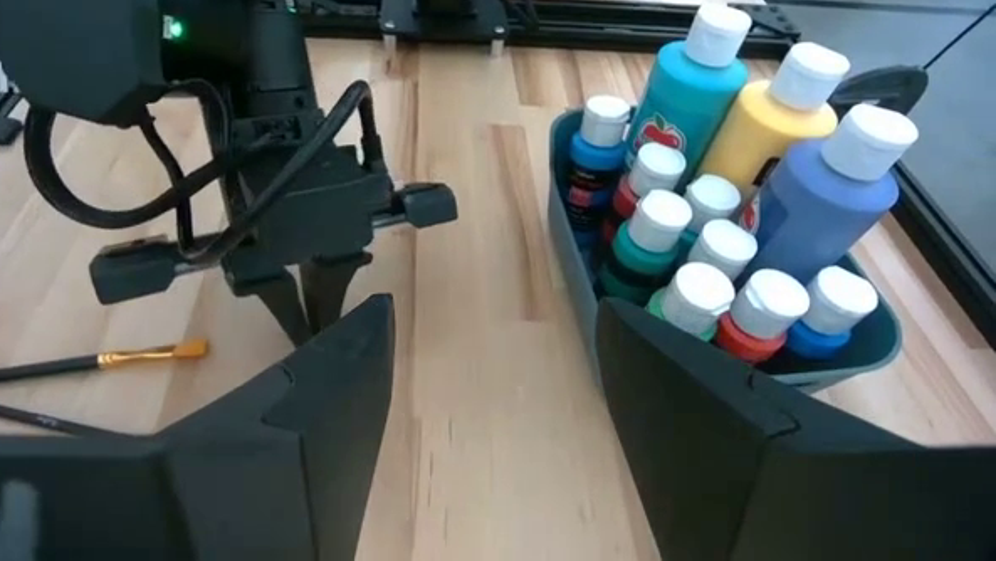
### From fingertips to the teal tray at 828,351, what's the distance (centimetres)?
23.3 centimetres

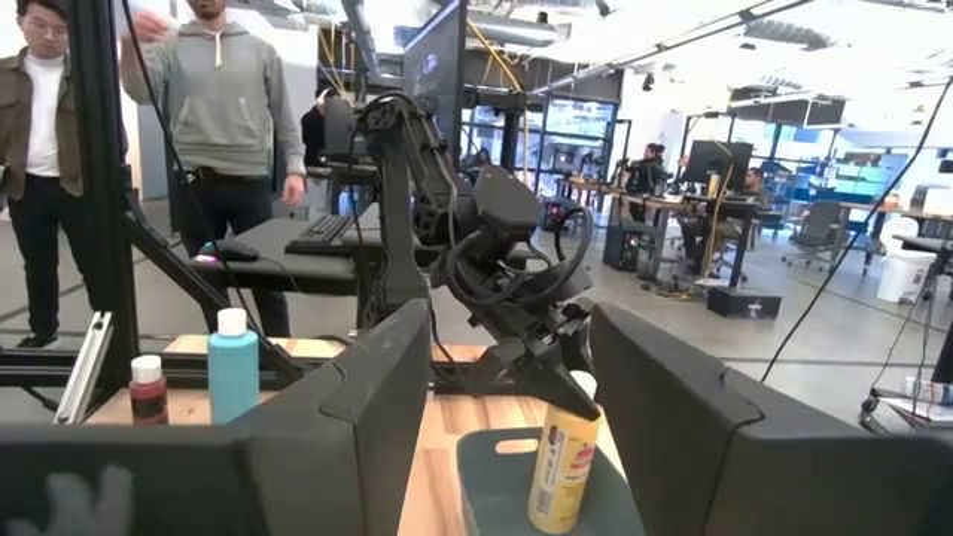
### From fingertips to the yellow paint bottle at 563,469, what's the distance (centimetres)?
37.7 centimetres

